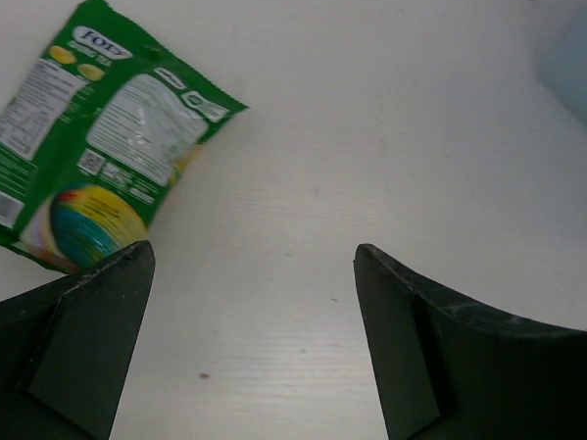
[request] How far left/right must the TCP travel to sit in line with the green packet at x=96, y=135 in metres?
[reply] 0.096 m to the left.
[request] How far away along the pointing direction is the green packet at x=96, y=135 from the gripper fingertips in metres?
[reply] Approximately 0.095 m.
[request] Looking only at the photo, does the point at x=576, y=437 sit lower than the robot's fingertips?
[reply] Yes.
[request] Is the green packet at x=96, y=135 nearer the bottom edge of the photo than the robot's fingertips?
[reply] No.
